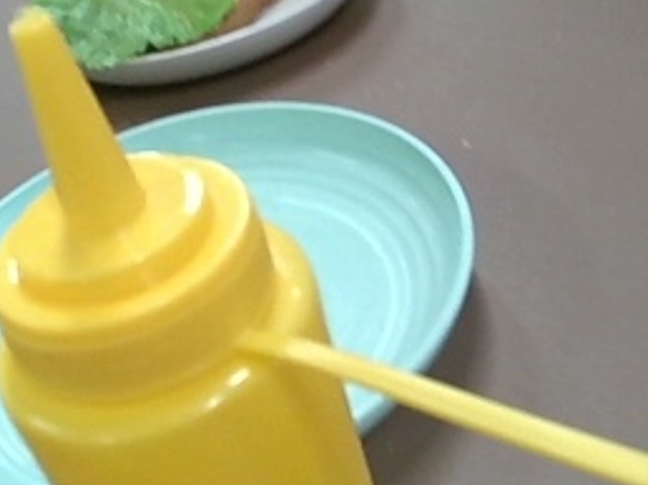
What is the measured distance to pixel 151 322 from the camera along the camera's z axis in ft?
0.374

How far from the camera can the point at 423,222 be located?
1.110 feet

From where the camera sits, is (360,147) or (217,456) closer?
(217,456)

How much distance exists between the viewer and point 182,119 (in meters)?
0.400

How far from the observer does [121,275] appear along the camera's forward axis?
116mm

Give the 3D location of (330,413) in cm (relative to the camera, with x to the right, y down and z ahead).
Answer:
(0.1, 2.3, 13.2)

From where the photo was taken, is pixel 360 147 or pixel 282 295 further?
pixel 360 147

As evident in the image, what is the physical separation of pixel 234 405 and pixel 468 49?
0.364 metres

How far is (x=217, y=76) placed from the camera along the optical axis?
0.484 metres

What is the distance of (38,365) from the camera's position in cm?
11.8

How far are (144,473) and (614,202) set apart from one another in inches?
10.38

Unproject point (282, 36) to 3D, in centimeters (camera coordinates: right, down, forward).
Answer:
(-2.1, -10.1, 47.4)

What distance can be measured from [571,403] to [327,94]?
213mm

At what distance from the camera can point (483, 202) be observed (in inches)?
14.35

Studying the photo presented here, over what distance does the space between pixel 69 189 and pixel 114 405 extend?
1.08 inches

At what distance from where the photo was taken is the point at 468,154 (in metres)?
0.391

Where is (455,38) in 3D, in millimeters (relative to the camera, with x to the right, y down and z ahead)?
(62, -97, 467)

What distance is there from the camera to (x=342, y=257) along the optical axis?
1.120 feet

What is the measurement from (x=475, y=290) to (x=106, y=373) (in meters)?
0.227

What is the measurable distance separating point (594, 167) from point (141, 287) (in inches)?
11.09

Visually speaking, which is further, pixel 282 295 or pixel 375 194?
pixel 375 194
